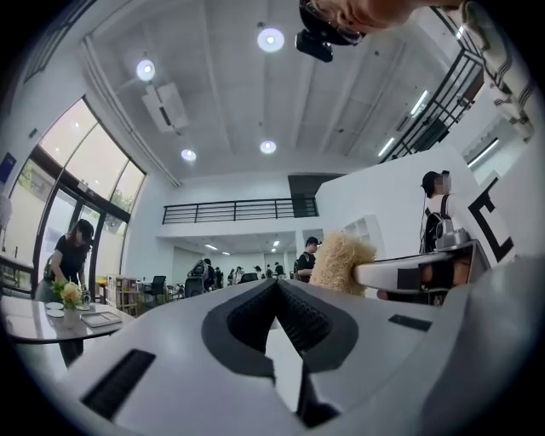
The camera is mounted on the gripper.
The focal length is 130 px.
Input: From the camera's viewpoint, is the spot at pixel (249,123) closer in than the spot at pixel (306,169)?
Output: Yes
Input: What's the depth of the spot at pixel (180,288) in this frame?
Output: 3.80 m or so.
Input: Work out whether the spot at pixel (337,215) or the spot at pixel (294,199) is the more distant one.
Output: The farther one is the spot at pixel (294,199).
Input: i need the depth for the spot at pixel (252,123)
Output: It's about 3.87 m away.
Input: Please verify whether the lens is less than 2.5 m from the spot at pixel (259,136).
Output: No
